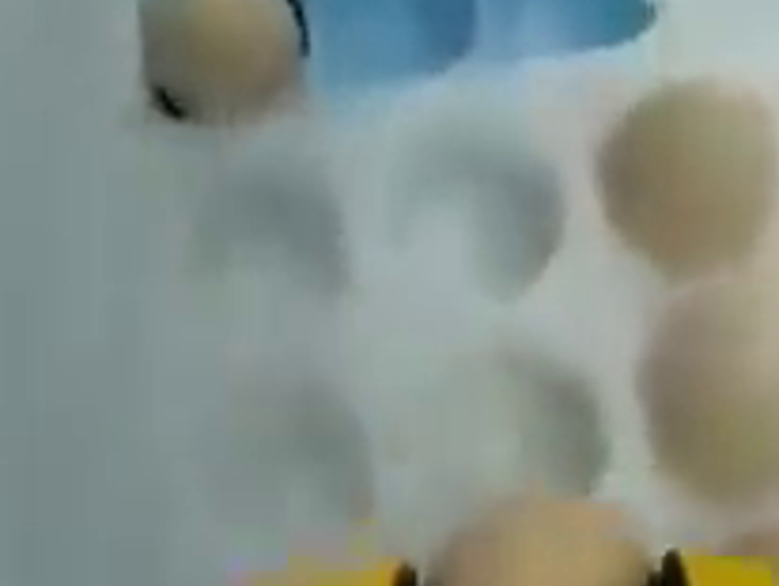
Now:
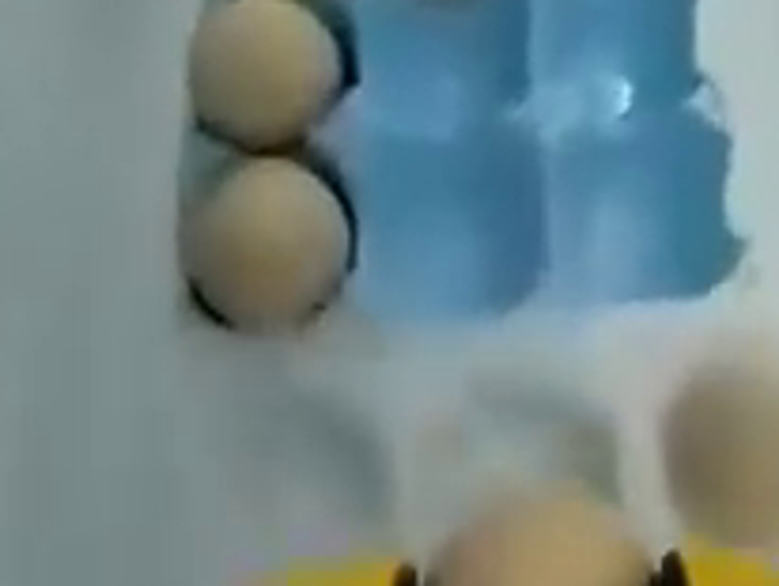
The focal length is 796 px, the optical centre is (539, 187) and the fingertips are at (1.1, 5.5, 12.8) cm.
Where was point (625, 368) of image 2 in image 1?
[559, 115]
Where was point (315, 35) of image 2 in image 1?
out of view
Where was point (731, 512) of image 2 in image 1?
[668, 225]
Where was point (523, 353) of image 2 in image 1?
[462, 108]
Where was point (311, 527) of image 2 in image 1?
[273, 295]
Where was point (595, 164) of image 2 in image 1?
out of view
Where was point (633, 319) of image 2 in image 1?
[562, 70]
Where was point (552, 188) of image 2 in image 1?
out of view
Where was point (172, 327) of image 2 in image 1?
[138, 128]
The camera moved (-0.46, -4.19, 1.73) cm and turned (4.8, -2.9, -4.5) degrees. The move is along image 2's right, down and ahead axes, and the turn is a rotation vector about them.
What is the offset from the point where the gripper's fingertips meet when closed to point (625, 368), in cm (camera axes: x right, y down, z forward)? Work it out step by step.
Same point in image 1: (559, 115)
Lens distortion: small
With the camera's turn undone = (559, 115) rotated by (-4.8, 2.9, 4.5) degrees = (602, 185)
Disparity in y = 185 - 368 = -183 px
Pixels from centre = 185 - 187 = -2 px
Depth = (focal length × move down - pixels from centre × move ahead) / disparity = (796 × (-4.19) - (-2) × 1.73) / (-183) = (-3335.24 - (-3.46)) / (-183) = -3331.78 / (-183) = 18.2 cm
Right of the camera = (x - centre x) × depth / focal length = (625 - 539) × 18.2 / 796 = 2.0 cm
Down from the camera = (y - centre y) × depth / focal length = (368 - 187) × 18.2 / 796 = 4.1 cm
From the fingertips = (right, down, depth) - fingertips = (2.0, 4.1, 18.2) - (1.1, 5.5, 12.8) = (0.9, -1.4, 5.4) cm
Between the fingers? no
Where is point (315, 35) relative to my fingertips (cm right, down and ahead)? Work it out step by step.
Same point in image 1: out of view, so can't triangulate
Depth by eye ≈ 20.0 cm
Right of the camera ≈ -5.9 cm
Down from the camera ≈ -4.0 cm
From the fingertips = (right, down, depth) - fingertips = (-5.9, -4.0, 20.0) - (1.1, 5.5, 12.8) = (-7.0, -9.5, 7.2) cm
Between the fingers? no
